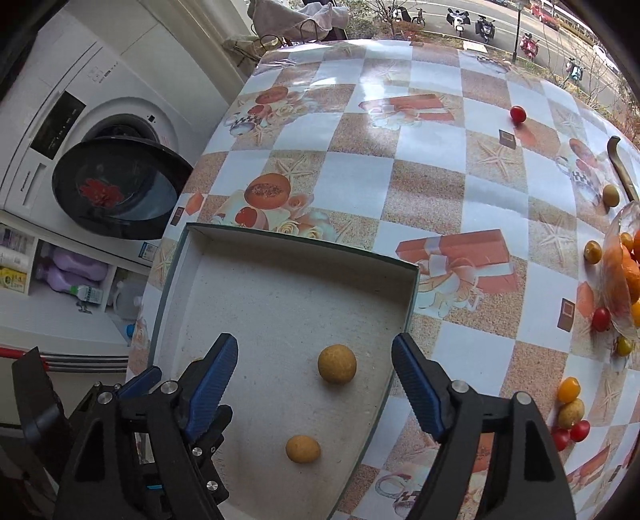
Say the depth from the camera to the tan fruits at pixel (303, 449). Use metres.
The estimated depth of the tan fruits at pixel (303, 449) from the camera is 0.142 m.
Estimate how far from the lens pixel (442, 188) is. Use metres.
Pixel (442, 188) lies at roughly 0.176 m from the camera.
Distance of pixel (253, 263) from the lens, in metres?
Pixel (253, 263) is at a depth of 0.212 m.
